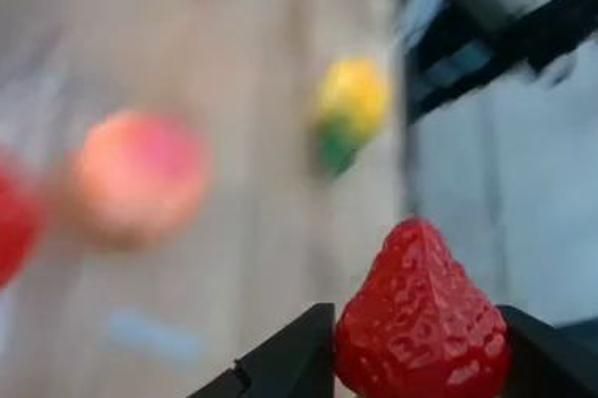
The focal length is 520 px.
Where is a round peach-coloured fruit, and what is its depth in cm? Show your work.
Pixel: (143, 160)
Edge pixels: (83, 146), (194, 210)
Apparent size = √((194 - 83)² + (210 - 146)²) = 128 px
Real size ≈ 5.0 cm
Depth = focal length × real size / apparent size = 520 × 5.0 / 128 = 20.3 cm
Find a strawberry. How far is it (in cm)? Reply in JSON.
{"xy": [421, 343], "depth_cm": 8.2}
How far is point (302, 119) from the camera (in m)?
0.345
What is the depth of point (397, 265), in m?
0.093
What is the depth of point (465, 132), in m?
2.247
